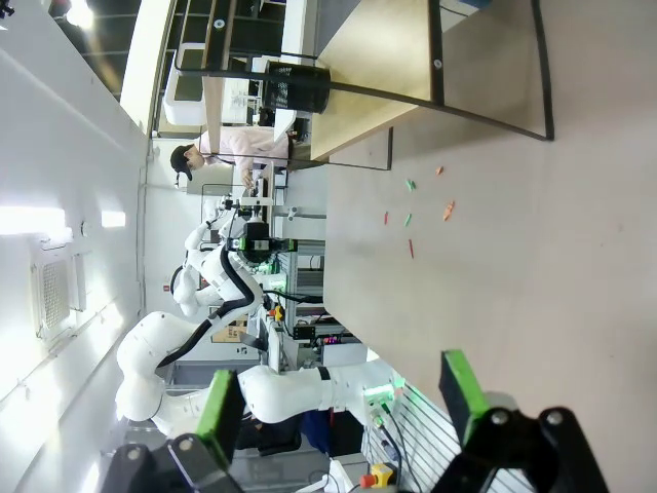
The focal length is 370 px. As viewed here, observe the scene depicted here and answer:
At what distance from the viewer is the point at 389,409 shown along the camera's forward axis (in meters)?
0.925

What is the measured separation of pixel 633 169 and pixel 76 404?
441.4 cm

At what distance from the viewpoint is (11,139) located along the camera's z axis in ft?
6.812

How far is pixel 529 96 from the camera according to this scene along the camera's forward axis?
0.404m

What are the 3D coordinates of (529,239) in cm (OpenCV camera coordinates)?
(26.4, -2.3, 43.0)

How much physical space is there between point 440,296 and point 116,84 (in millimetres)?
5693

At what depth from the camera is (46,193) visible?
2.732 m

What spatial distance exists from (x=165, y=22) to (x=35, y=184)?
3594mm

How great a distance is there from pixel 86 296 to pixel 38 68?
249.6 centimetres

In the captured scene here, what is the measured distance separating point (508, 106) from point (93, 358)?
4573 millimetres

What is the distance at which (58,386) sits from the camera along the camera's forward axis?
9.180 feet

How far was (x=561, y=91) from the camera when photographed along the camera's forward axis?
1.125 feet

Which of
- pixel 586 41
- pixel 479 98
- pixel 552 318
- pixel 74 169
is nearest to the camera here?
pixel 586 41

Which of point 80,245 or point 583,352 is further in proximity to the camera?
point 80,245

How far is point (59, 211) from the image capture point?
9.724 ft

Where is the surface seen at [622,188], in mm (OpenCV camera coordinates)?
(289, -67, 273)

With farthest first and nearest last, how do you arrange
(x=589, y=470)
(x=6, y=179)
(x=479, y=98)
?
(x=6, y=179) → (x=479, y=98) → (x=589, y=470)

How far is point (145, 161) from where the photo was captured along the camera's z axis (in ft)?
16.794

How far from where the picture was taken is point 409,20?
346 millimetres

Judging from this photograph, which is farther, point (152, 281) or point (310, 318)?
point (152, 281)

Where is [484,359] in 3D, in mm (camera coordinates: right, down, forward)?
(249, 157, 527)

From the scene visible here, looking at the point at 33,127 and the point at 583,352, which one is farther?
the point at 33,127

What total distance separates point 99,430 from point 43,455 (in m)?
1.332
